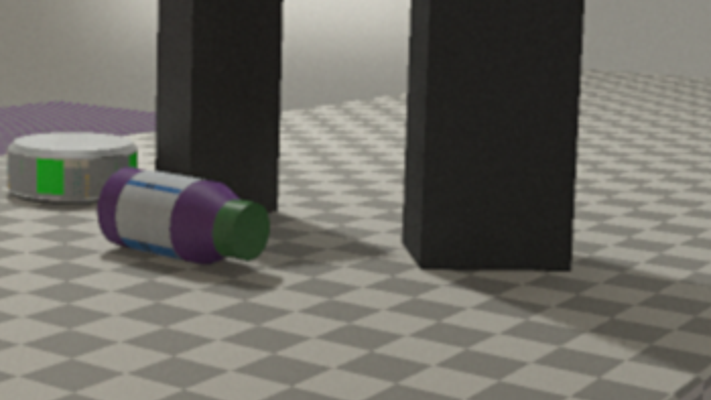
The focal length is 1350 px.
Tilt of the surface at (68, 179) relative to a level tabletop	90°
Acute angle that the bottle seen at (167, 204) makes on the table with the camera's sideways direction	36°
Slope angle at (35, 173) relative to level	90°
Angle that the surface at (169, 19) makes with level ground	90°
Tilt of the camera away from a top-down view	79°
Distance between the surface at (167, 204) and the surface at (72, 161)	166 millimeters
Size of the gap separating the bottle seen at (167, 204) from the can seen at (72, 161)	102 millimeters
